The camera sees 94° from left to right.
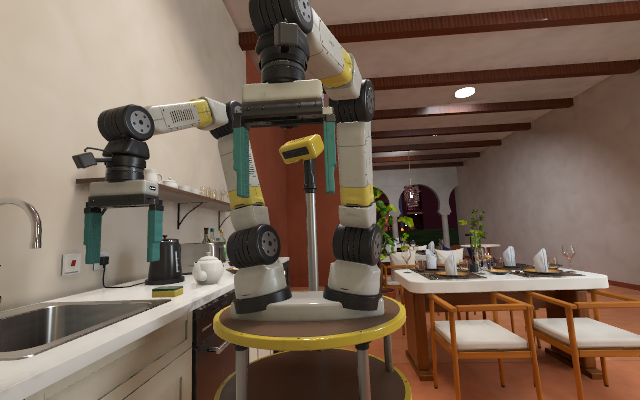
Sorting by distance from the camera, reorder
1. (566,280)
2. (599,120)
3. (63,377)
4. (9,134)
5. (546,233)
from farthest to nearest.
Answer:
(546,233) > (599,120) > (566,280) > (9,134) > (63,377)

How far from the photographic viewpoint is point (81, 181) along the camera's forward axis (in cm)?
130.7

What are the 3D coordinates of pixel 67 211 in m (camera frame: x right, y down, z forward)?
(-1.077, 0.049, 1.267)

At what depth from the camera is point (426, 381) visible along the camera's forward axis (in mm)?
2226

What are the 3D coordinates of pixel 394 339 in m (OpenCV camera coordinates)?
(0.782, 1.464, 3.118)

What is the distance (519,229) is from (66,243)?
30.973 ft

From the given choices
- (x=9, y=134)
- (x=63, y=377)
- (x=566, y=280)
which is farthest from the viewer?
(x=566, y=280)

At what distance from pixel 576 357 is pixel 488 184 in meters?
8.95

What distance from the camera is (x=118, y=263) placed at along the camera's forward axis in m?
1.54

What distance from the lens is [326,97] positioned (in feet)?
18.50

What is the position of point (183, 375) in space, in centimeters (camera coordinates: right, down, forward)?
(-47.0, 60.4, 102.2)

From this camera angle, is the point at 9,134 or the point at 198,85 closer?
the point at 9,134

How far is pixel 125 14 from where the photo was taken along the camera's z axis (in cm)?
168.5

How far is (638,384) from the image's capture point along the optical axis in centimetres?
207.0

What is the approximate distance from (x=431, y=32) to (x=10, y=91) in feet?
13.00

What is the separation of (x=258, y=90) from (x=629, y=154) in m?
6.98

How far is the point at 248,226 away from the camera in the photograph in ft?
2.85

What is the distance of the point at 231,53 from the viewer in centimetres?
345.7

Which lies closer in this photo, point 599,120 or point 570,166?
point 599,120

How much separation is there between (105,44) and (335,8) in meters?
2.69

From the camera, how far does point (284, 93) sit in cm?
40.4

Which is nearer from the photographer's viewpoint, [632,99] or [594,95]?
[632,99]

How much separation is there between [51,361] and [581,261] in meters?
8.07
